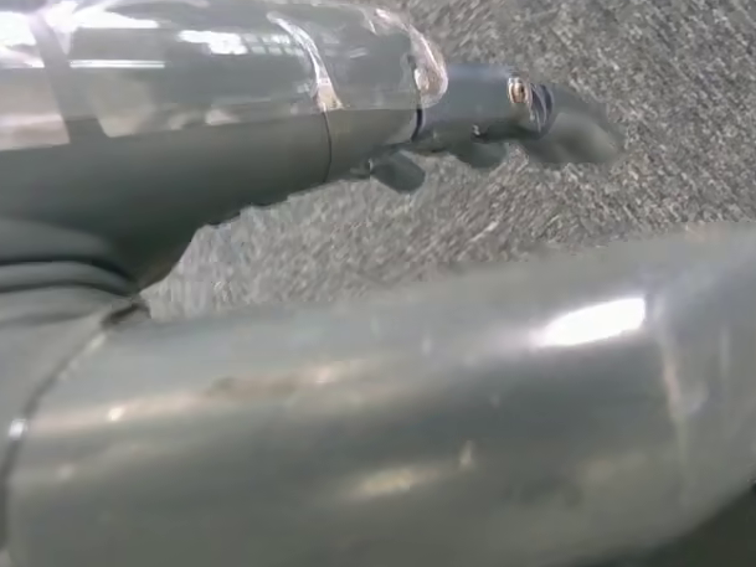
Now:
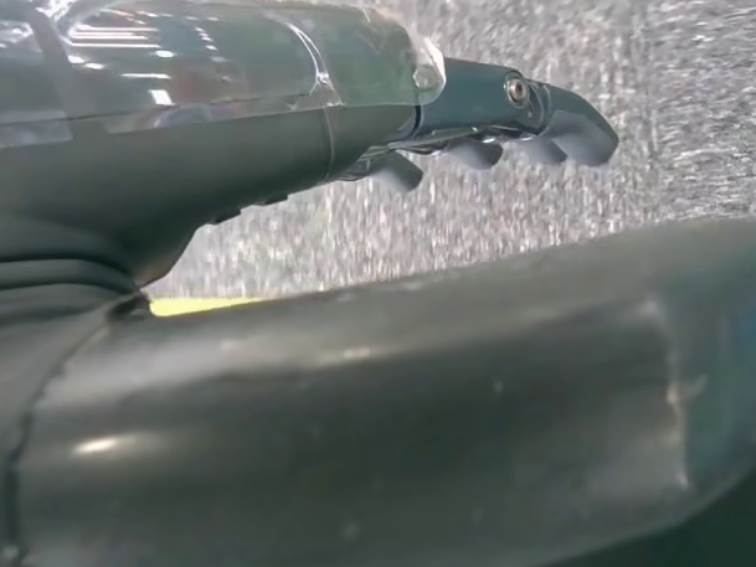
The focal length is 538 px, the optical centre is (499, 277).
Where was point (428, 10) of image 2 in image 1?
out of view
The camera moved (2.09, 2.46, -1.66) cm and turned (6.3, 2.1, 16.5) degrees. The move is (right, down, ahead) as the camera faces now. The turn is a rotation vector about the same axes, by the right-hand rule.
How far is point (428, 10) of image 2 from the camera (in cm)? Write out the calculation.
Match in image 1: out of view, so can't triangulate
Depth ≈ 58.9 cm
